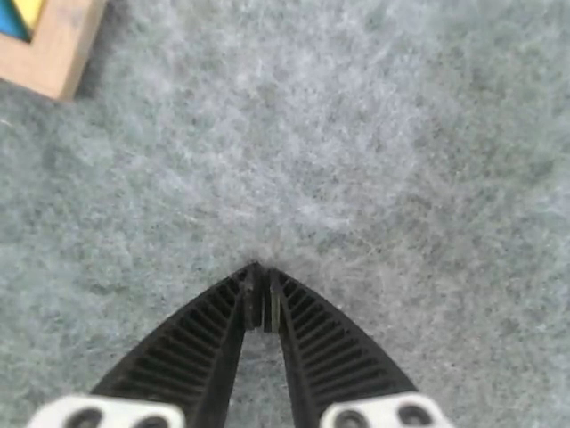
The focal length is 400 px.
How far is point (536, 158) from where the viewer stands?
125 mm

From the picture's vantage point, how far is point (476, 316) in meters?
0.132

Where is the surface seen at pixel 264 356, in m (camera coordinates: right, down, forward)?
(-0.009, 0.043, 0.123)

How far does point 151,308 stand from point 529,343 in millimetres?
124

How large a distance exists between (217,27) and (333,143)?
43mm

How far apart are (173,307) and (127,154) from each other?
4.5 cm

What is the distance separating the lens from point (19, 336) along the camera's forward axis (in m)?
0.113

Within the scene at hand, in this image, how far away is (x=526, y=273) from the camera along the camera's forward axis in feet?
0.431

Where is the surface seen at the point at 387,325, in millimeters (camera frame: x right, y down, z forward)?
(30, 35, 128)

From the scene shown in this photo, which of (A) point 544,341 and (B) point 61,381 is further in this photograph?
(A) point 544,341

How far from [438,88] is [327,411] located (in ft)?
0.301

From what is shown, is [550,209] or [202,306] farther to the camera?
[550,209]

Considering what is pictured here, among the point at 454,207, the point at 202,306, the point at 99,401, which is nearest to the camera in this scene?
the point at 99,401

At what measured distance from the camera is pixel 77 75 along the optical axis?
98 mm

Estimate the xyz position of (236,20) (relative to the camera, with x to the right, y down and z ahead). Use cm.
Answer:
(-1.5, -5.1, 10.6)

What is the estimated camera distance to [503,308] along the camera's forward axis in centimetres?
13.3

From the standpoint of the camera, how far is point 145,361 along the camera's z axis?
8.5cm

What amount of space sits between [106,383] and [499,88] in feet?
0.416

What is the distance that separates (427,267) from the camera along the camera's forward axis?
126 millimetres

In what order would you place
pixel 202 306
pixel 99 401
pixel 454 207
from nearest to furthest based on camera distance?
pixel 99 401
pixel 202 306
pixel 454 207

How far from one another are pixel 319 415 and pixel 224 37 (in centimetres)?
9.2

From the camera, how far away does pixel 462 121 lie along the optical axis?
120 mm
